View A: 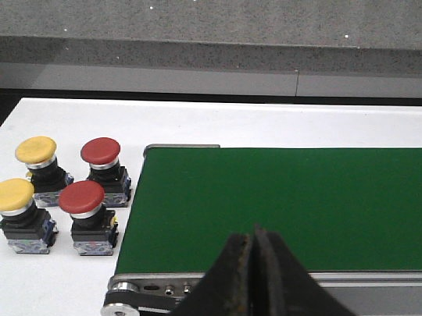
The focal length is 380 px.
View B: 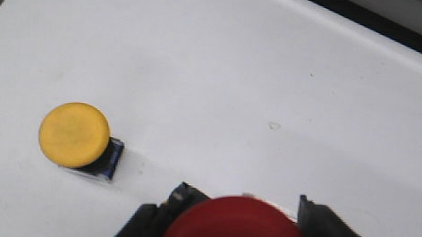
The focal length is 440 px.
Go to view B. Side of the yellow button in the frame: left.
